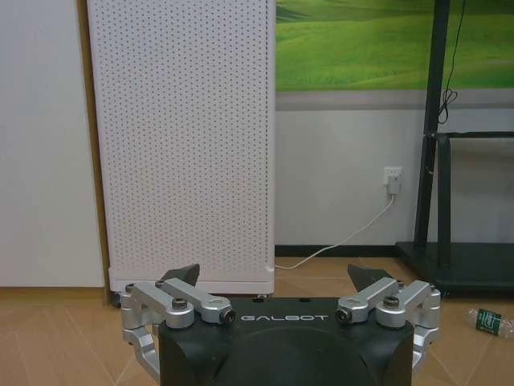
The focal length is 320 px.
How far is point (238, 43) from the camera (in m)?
0.911
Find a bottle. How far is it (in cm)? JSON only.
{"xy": [486, 321], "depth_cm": 92.1}
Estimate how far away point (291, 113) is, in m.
1.426
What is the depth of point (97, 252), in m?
1.037
